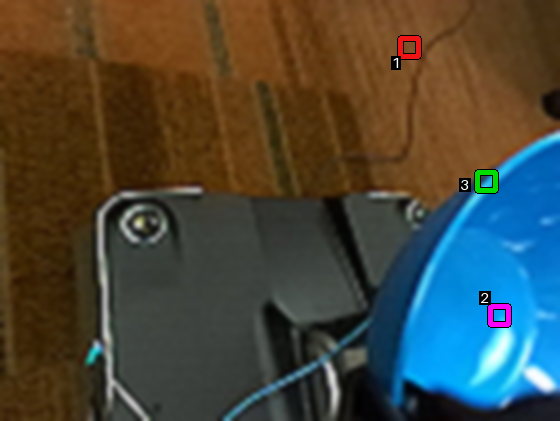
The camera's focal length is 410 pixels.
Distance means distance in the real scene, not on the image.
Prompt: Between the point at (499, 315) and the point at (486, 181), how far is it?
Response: 83 mm

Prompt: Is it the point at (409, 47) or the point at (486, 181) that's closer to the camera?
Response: the point at (486, 181)

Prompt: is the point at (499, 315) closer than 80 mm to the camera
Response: nope

